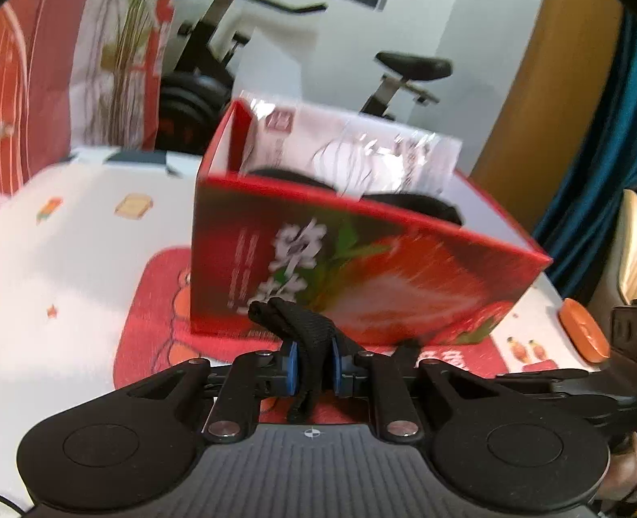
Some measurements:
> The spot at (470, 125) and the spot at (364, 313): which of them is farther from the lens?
the spot at (470, 125)
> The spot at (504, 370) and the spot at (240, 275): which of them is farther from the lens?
the spot at (504, 370)
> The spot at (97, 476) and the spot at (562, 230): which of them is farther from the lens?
the spot at (562, 230)
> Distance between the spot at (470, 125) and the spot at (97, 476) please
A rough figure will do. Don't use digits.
ninety-seven centimetres
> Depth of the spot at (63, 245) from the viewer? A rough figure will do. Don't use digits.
twenty-two centimetres
